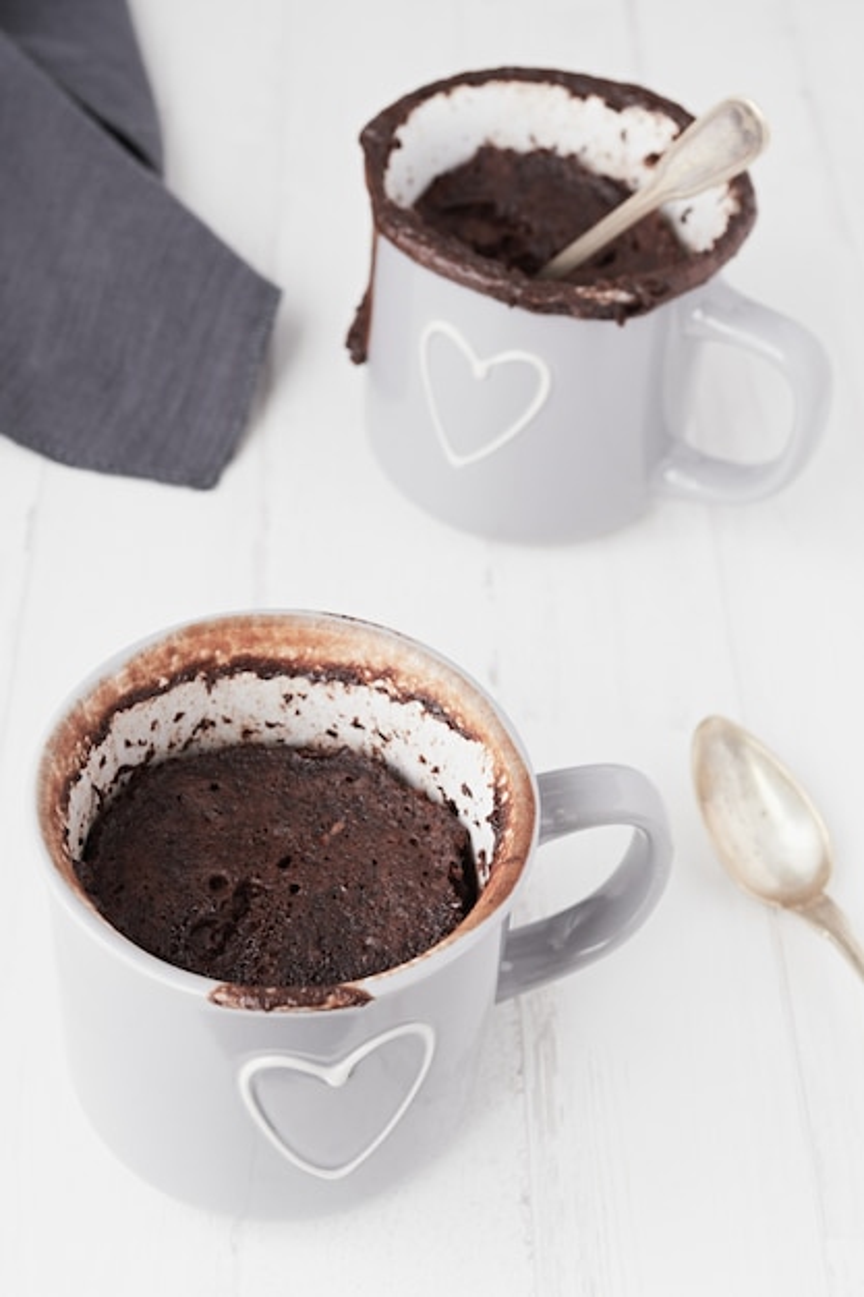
Query: Compare the depth of the metal spoon at [678, 175] and the embossed heart on mug at [336, 1099]; which is closer to the camera?
Result: the embossed heart on mug
Query: What's the range from the camera to the white ceramic mug at [336, 1043], in cm? No need to be exact.
Result: 54 cm
Query: So how far away from us is the mug rim at [257, 995] in this picture, in cm? No need to be exact.
Result: 53 cm
Query: closest to cam between pixel [129, 502] and the mug handle at [612, 896]?
Result: the mug handle at [612, 896]
Query: What is the distance between the camera and pixel [262, 189], in cm? No need to be exact.
Result: 83 cm
